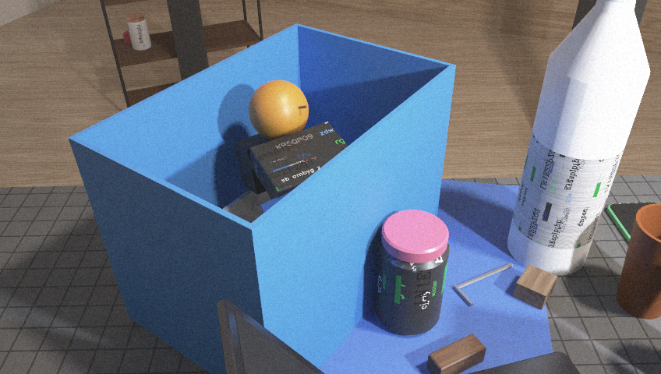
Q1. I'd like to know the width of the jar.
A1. 6.3 centimetres

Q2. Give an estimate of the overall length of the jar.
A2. 12.4 centimetres

